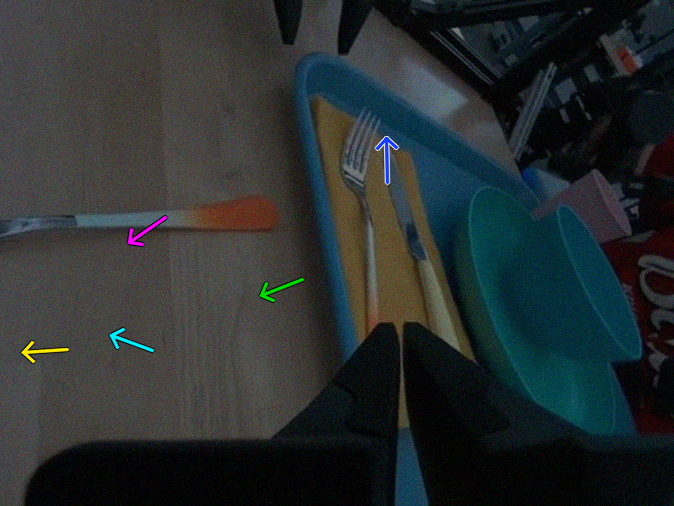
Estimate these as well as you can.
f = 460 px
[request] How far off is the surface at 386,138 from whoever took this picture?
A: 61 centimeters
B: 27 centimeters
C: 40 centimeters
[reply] C
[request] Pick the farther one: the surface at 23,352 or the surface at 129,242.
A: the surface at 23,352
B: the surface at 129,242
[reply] B
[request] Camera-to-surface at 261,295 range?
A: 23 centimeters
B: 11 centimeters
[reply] A
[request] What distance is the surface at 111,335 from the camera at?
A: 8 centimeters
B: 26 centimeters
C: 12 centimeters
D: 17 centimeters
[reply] D
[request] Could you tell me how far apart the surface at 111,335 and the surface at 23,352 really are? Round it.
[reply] 3 centimeters
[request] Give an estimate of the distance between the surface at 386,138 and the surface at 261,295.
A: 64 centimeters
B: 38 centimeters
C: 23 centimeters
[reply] C
